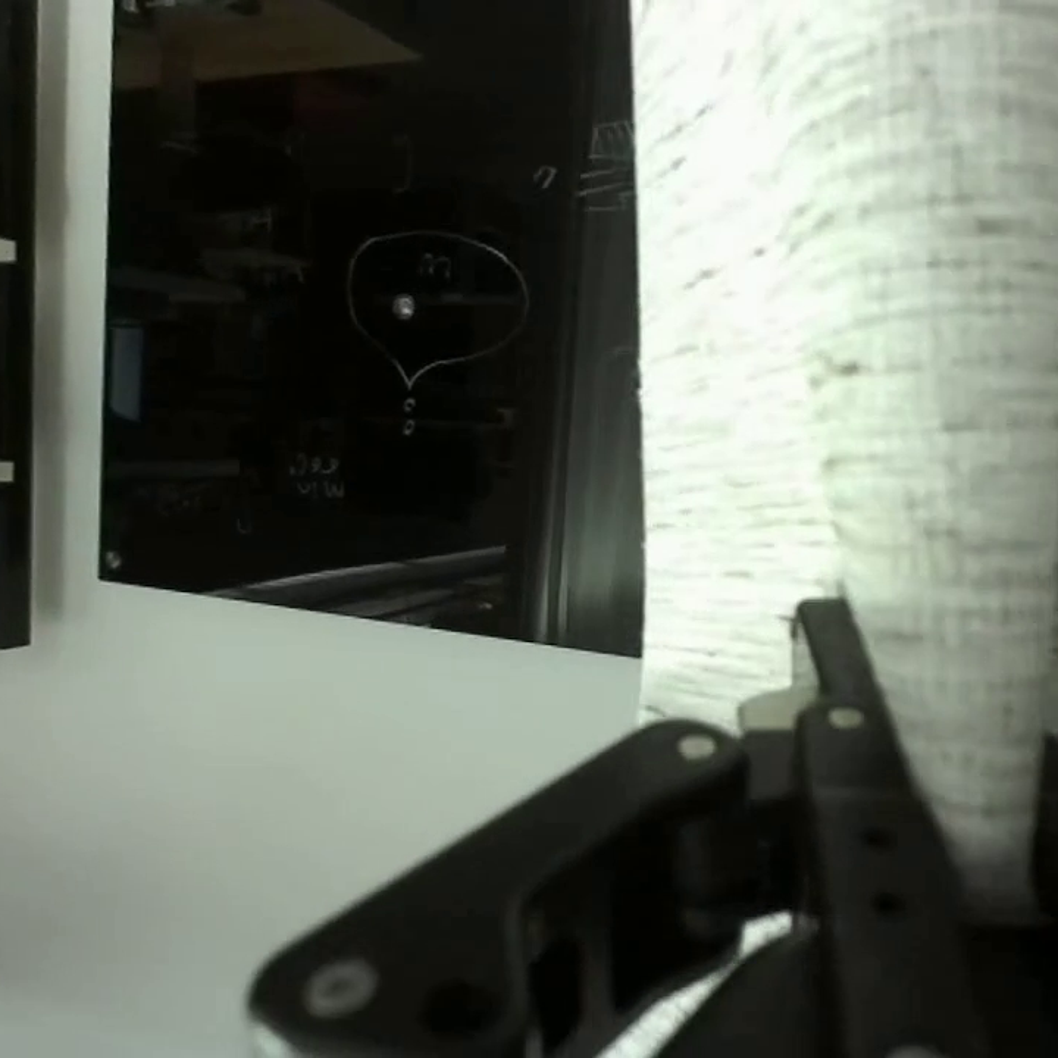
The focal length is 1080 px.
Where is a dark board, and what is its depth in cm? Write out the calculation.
Location: (360, 309)
Endpoints: (370, 66), (370, 616)
Size in pixels = 616 - 66 = 550 px
Real size ≈ 82.3 cm
Distance = focal length * real size / size in pixels = 1080 * 82.3 / 550 = 161.6 cm
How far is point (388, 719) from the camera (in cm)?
166.1
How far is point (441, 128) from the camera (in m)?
1.560
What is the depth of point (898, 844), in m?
0.097
